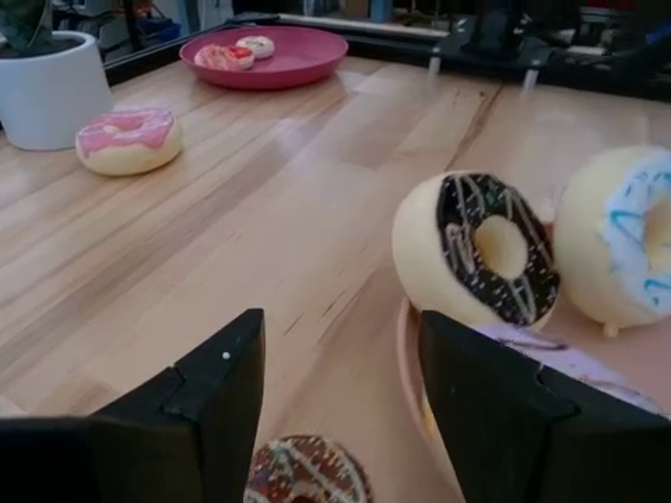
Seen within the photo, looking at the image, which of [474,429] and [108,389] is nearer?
[474,429]

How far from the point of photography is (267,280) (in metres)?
0.254

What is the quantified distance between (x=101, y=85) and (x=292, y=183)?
210 millimetres

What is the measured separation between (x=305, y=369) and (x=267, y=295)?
53mm

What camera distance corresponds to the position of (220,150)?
1.246 ft

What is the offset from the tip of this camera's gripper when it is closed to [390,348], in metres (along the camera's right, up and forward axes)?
(0.024, -0.026, 0.109)

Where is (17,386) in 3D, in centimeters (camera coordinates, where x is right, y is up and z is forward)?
(-14.3, -6.1, 19.2)

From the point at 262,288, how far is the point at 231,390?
0.175 meters

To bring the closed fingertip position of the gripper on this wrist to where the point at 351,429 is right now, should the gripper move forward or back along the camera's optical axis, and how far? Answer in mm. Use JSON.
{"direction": "forward", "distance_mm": 74}

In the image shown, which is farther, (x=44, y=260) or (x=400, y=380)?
(x=44, y=260)

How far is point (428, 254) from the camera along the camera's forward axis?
191mm

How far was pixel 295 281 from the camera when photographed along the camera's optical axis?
9.97 inches

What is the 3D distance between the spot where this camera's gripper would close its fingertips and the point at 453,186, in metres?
0.118

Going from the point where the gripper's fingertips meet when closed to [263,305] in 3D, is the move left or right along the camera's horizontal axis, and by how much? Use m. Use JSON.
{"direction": "left", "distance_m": 0.040}

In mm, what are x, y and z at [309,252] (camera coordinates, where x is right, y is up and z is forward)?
(-16, 0, 274)

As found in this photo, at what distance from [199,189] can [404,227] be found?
0.186 meters

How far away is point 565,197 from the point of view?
20.9 centimetres

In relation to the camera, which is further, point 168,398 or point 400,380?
point 400,380

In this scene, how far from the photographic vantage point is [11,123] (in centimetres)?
36.2

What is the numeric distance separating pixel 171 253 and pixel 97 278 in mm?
44

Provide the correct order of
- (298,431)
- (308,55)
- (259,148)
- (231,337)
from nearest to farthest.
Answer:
(231,337), (298,431), (259,148), (308,55)

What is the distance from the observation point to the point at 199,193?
0.324 meters

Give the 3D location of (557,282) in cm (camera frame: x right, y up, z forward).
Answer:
(10.1, -1.4, 21.3)

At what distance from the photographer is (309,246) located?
0.278 meters

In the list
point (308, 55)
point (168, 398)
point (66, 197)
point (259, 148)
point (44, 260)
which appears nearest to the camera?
point (168, 398)

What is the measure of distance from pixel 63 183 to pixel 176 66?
0.969 ft

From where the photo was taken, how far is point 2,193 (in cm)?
31.9
